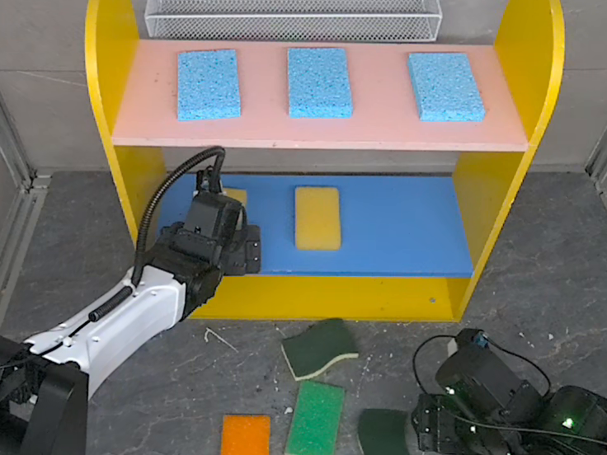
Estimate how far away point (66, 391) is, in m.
0.46
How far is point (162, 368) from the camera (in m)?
0.96
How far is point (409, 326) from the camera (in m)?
1.00
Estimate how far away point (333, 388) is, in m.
0.92
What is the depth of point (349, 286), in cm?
103.5
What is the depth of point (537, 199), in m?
1.19
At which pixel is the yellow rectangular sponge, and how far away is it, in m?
(317, 213), 0.949 m
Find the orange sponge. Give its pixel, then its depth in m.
(244, 444), 0.862 m
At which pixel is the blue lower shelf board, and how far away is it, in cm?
(390, 225), 94.7 cm
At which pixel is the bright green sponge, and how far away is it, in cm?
(312, 433), 87.1 cm
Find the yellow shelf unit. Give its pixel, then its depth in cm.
(377, 185), 99.0 cm
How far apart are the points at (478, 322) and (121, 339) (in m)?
0.66
